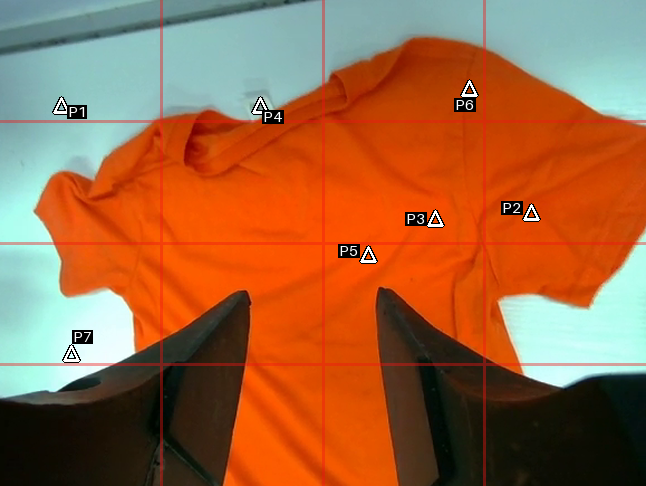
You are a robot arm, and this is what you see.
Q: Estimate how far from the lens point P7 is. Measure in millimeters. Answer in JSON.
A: {"value_mm": 537}
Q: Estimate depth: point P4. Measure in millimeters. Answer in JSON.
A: {"value_mm": 433}
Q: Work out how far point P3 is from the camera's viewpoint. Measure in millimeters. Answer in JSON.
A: {"value_mm": 382}
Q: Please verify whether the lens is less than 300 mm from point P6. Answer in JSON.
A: {"value": false}
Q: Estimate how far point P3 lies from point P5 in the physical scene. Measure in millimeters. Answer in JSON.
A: {"value_mm": 68}
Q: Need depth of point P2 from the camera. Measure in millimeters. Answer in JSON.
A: {"value_mm": 356}
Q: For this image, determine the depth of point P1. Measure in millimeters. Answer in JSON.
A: {"value_mm": 521}
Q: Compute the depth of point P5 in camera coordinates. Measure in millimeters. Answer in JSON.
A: {"value_mm": 403}
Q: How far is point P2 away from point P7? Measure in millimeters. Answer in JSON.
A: {"value_mm": 534}
